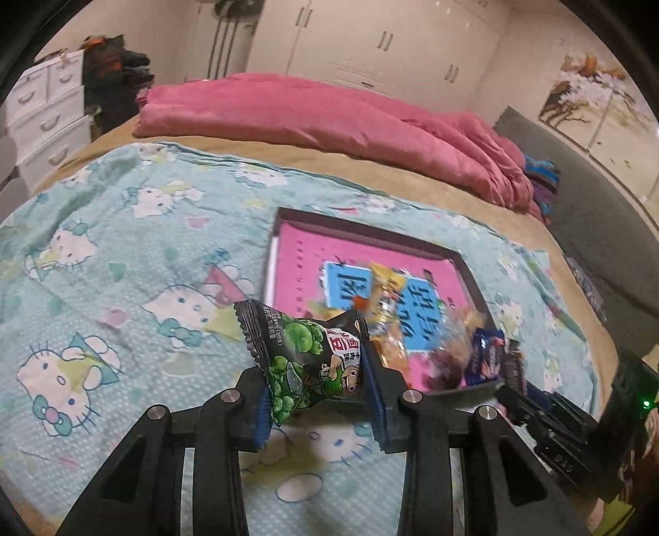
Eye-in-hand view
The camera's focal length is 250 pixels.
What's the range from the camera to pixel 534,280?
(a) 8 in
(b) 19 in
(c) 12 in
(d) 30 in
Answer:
(b) 19 in
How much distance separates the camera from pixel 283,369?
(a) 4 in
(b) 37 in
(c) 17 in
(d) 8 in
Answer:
(a) 4 in
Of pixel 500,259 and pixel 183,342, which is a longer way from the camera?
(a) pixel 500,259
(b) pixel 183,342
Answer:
(a) pixel 500,259
